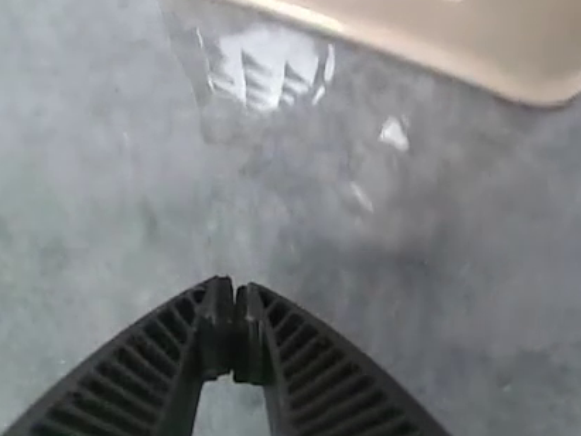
Q: Report the depth value at the point at (57, 184).
A: 7.1 inches
Q: What's the camera depth reading for the point at (540, 269)?
A: 6.9 inches
Q: Between the point at (311, 173) and the point at (477, 331), how far is it?
A: 2.4 inches
Q: From the camera's point of view, is the point at (523, 198) more than 14 inches away?
A: no
Q: the point at (311, 173) further than 6 inches from cam
A: yes
Q: what depth is the point at (477, 331) at
A: 6.7 inches
Q: please estimate depth for the point at (402, 363)
A: 6.6 inches
